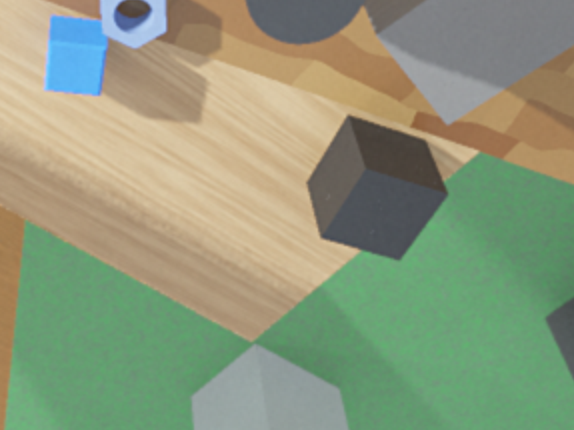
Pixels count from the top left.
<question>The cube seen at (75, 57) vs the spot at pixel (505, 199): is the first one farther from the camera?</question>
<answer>No.</answer>
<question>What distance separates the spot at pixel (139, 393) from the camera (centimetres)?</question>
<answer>Around 195.7 cm.</answer>
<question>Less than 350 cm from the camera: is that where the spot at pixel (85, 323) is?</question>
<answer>Yes.</answer>
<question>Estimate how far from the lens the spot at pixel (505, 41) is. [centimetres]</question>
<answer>Around 35.1 cm.</answer>
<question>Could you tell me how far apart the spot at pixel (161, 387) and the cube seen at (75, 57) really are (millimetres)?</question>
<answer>Around 1631 mm.</answer>
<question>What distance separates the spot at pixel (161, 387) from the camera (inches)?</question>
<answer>Around 76.9 in.</answer>
